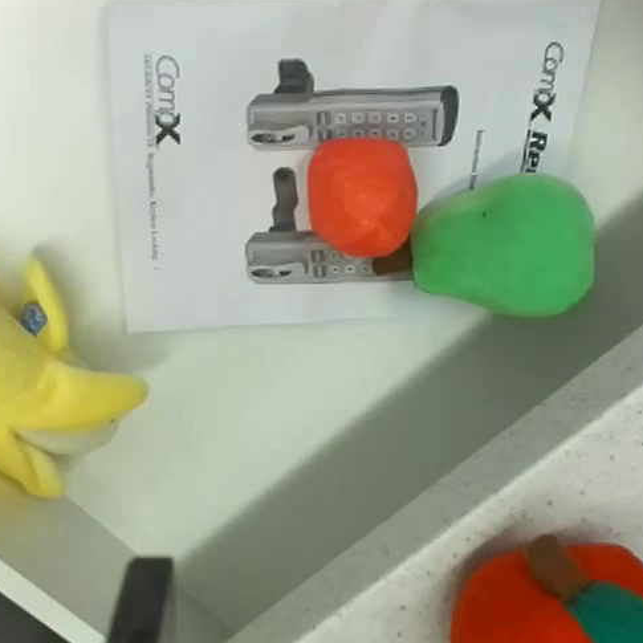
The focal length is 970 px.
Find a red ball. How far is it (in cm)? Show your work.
Location: (363, 194)
Endpoints: (362, 138), (362, 257)
Size in pixels = 257 - 138 = 119 px
Actual size: about 5.0 cm
Distance from the camera = focal length * actual size / size in pixels = 970 * 5.0 / 119 = 40.8 cm
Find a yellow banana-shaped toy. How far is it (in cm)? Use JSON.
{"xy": [13, 359], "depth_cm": 42.7}
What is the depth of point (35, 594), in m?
0.436
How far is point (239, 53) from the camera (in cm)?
41.2
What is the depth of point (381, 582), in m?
0.374
